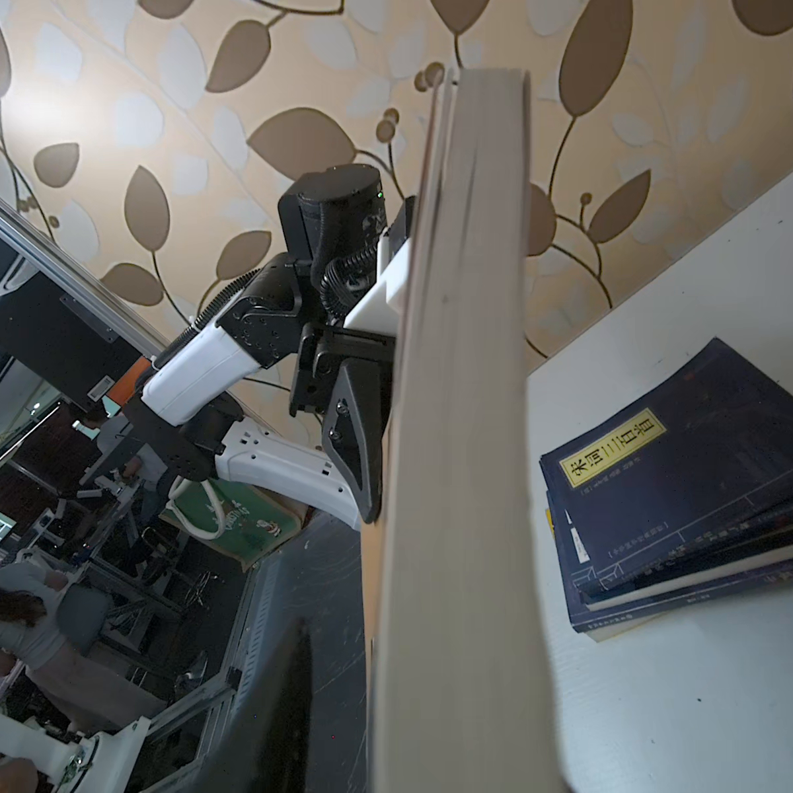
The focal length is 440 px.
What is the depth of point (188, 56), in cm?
60.3
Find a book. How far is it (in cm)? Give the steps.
Pixel: (716, 444)
Opposite edges: (658, 384), (731, 525)
Span in the image = √((731 - 658)² + (525 - 384)²) = 159 px
Physical span ≈ 13.1 cm
Depth = focal length × physical span / span in the image = 440 × 13.1 / 159 = 36.3 cm
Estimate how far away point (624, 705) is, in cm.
35.5
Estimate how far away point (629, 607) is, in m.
0.368
